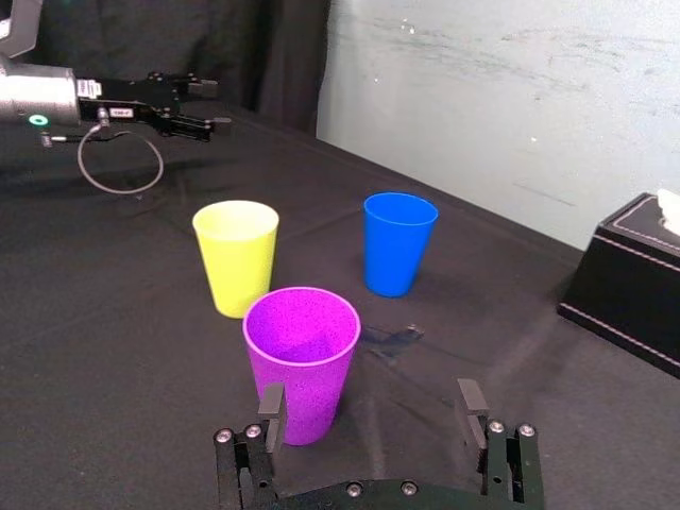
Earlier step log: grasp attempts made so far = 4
I'm trying to tell which is farther from the camera, the blue cup at x=398, y=243 or the spot at x=237, y=107.
the spot at x=237, y=107
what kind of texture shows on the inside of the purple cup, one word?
Speckled
What is the depth value of the spot at x=349, y=239?
47.2 centimetres
Is the spot at x=358, y=411 set back farther from the camera than the spot at x=474, y=103? Yes or no?
no
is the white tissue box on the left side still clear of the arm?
the tissue box is black and on the right
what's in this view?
Three plastic cups on a black cloth, with a tissue box on the right, another robot arm at the upper left and gripper fingers at the bottom.
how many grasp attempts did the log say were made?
4 attempts
Give the depth of the black tissue box at x=632, y=281 relative to the camera.
33.3 centimetres
